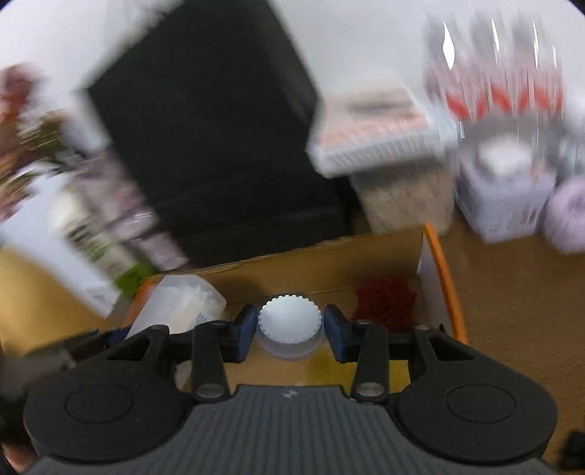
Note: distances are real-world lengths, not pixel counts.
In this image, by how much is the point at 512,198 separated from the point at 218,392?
27.9 cm

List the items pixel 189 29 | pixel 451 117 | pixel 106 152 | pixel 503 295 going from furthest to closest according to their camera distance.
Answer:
pixel 106 152 → pixel 451 117 → pixel 503 295 → pixel 189 29

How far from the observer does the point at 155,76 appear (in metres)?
0.201

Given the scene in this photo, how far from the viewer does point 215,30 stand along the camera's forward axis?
0.531ft

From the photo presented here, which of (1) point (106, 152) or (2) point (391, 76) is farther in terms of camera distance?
(1) point (106, 152)

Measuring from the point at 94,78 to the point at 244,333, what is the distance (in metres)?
0.328

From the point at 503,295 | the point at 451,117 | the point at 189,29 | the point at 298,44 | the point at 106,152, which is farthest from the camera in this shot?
the point at 106,152

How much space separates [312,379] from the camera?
225 millimetres

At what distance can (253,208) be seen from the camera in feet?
0.985

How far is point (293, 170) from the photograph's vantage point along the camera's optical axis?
9.96 inches

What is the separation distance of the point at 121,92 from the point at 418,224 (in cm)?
32.4

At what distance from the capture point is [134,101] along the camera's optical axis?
0.739 ft

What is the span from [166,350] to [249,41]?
0.212 m

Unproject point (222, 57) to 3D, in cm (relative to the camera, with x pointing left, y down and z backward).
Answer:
(5.8, -15.5, -18.0)

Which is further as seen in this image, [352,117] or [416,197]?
[416,197]

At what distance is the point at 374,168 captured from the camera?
9.15 inches

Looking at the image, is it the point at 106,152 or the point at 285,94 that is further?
the point at 106,152

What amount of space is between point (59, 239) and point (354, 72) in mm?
510

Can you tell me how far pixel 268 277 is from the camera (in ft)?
0.906

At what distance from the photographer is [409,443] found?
0.038 meters

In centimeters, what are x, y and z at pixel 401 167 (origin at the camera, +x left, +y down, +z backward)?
(-9.8, -7.1, -22.7)

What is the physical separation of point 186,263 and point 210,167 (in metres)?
0.220

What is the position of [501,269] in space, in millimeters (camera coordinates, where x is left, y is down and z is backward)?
(-207, 23, -213)
